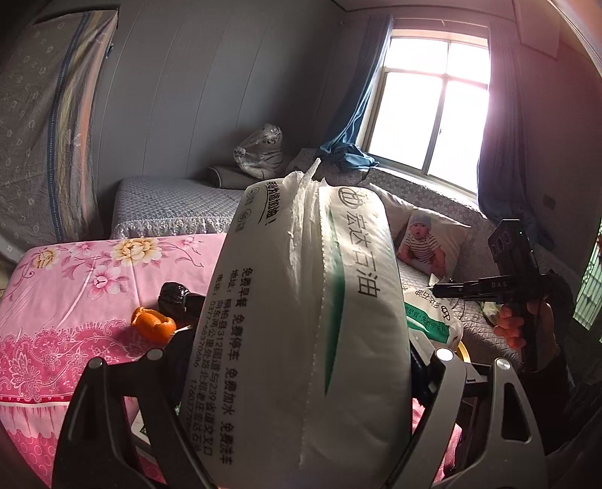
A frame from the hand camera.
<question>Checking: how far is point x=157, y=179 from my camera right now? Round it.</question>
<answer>152 cm</answer>
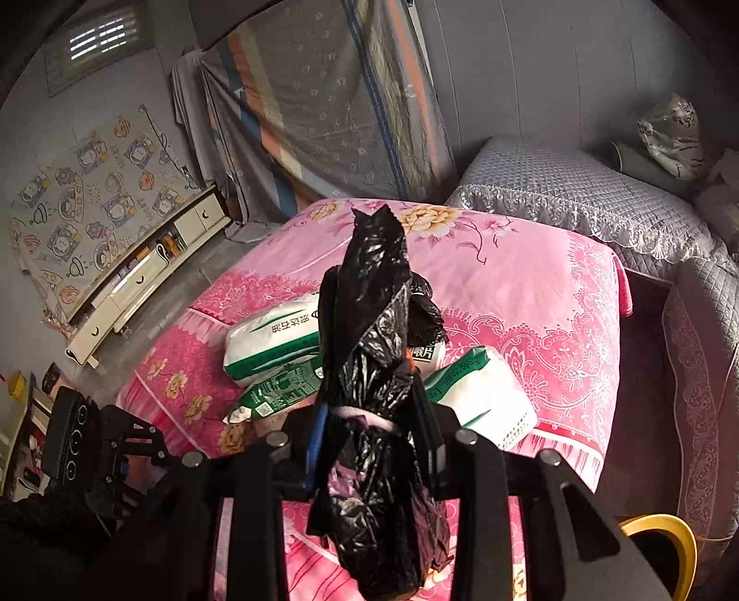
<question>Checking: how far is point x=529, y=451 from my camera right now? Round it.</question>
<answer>21 cm</answer>
